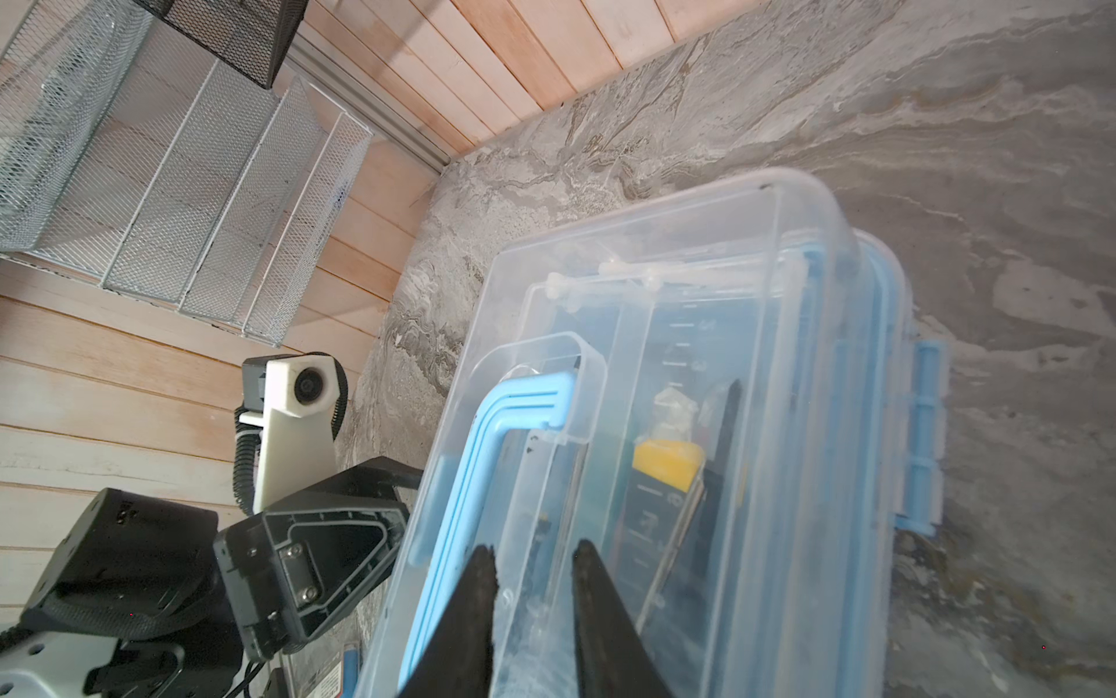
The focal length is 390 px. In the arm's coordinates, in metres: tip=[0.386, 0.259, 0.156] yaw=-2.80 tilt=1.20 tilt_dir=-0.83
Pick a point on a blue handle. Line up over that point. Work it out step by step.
Blue handle: at (525, 403)
Going straight down, the gripper lands at: (745, 580)
Offset right in the picture ≈ -0.015 m
Offset up in the picture ≈ 0.049 m
Picture right, in the arm's axes = (cos(yaw), sin(yaw)) = (cos(-2.80), sin(-2.80)) = (-0.942, -0.335)
Picture up, in the arm's axes = (-sin(yaw), cos(yaw)) = (0.335, -0.942)
Move = offset right × picture right + offset up × picture up = -0.015 × (-0.942, -0.335) + 0.049 × (0.335, -0.942) = (0.031, -0.041) m
Goal = tip + move = (0.386, 0.259) + (0.031, -0.041) = (0.417, 0.218) m
Distance to move = √(0.031² + (-0.041)²) = 0.051 m
Lined up before the move (within 0.02 m)? 0.051 ≥ 0.02, so no
